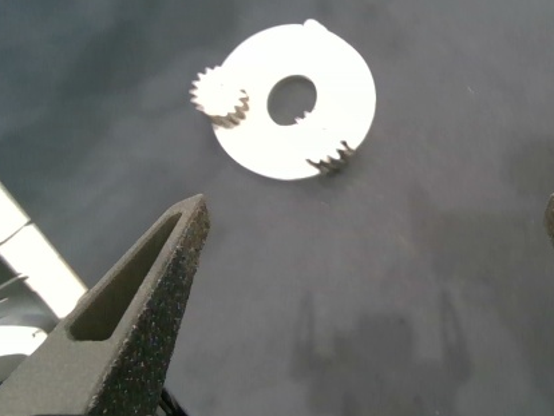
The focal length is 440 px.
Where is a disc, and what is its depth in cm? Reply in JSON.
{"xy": [344, 87], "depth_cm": 36.0}
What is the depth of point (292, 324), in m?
0.340
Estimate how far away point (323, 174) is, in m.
0.357
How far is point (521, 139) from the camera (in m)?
0.341
